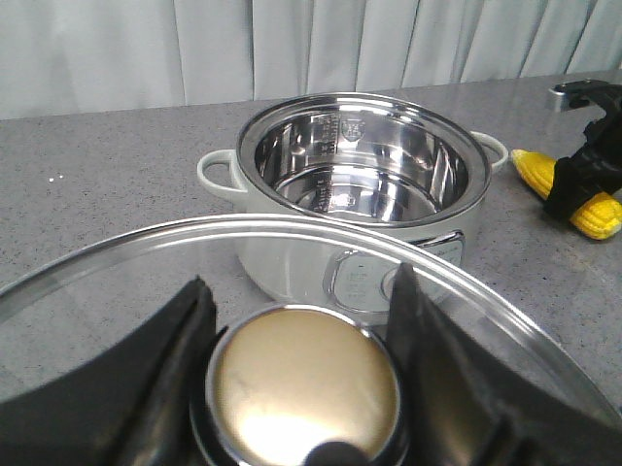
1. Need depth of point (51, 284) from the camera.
0.165 m
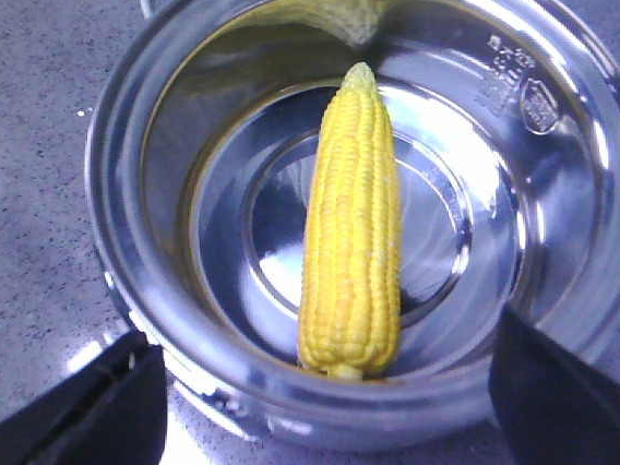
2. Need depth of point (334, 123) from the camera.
0.283 m
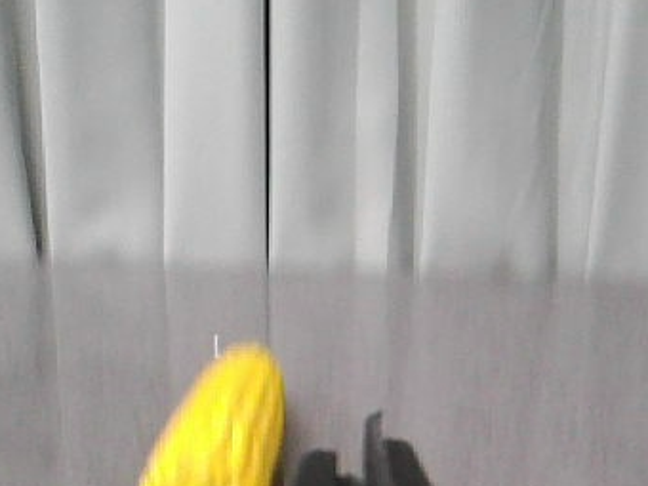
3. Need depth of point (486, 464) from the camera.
0.450 m
